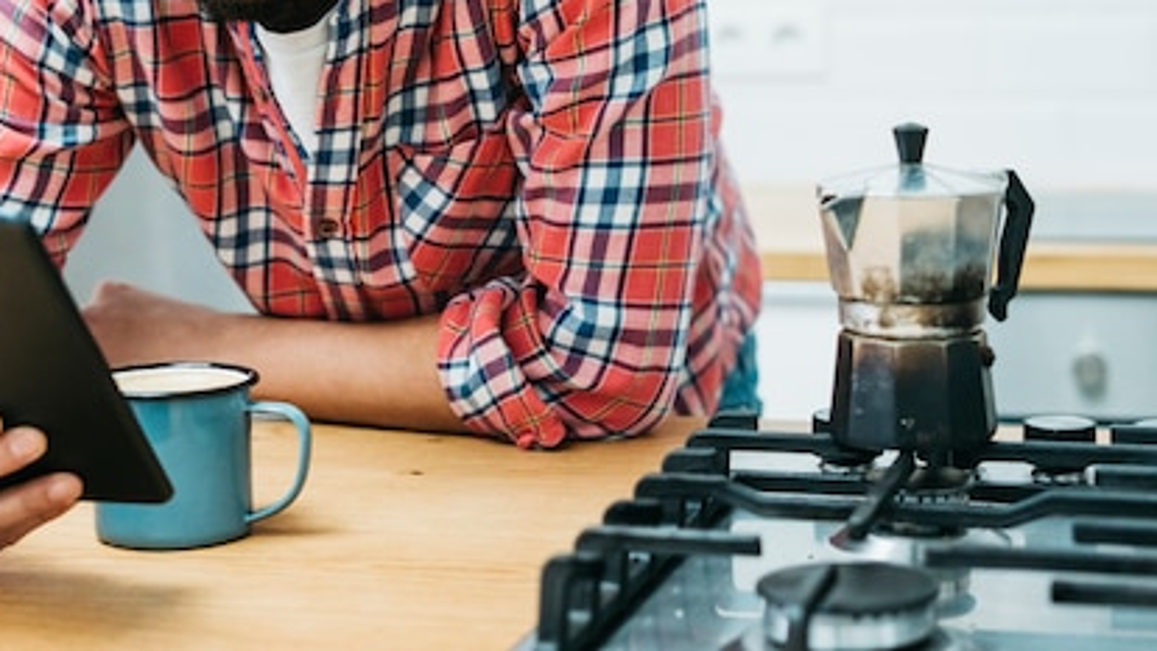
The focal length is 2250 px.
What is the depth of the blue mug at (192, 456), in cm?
124.6
